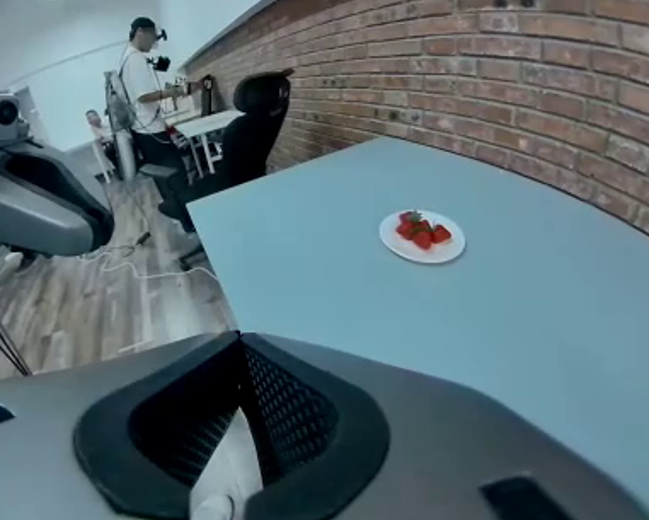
What distance separates pixel (123, 19) from the plate seen at (425, 237)?
Roughly 448.2 centimeters.

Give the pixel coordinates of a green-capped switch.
I'd need a view that shows the green-capped switch, and this one doesn't.

